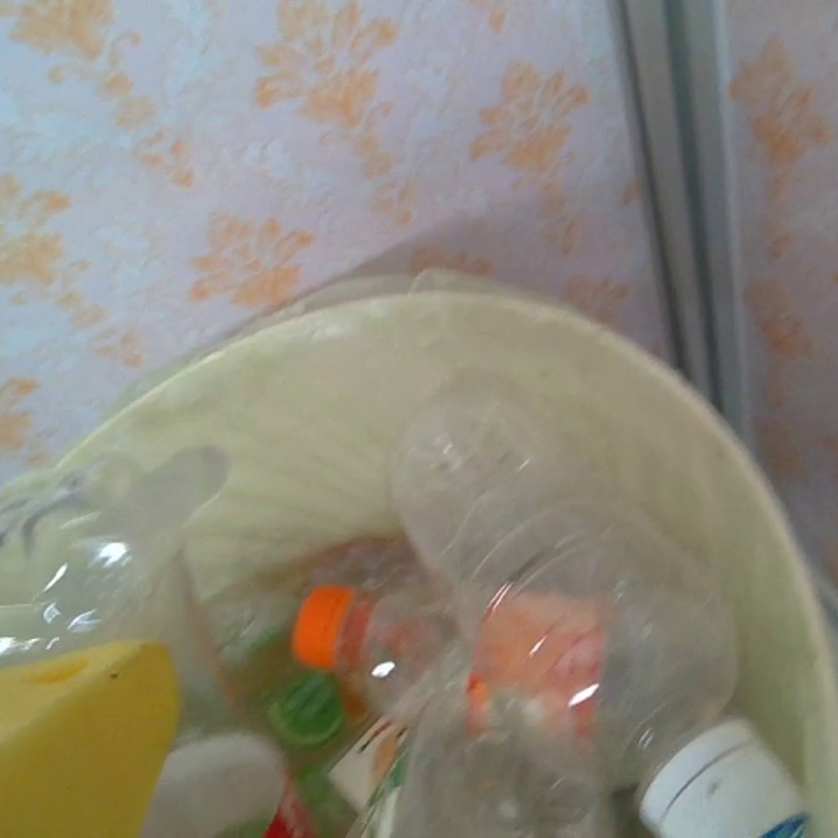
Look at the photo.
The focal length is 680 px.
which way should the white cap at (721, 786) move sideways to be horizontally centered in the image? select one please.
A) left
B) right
A) left

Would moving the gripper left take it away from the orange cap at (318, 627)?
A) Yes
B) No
B) No

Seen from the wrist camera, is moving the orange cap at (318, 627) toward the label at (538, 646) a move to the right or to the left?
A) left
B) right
B) right

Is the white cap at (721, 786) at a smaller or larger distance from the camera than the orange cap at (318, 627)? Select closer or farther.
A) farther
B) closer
B) closer

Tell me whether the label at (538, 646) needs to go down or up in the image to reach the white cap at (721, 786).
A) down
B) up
A) down

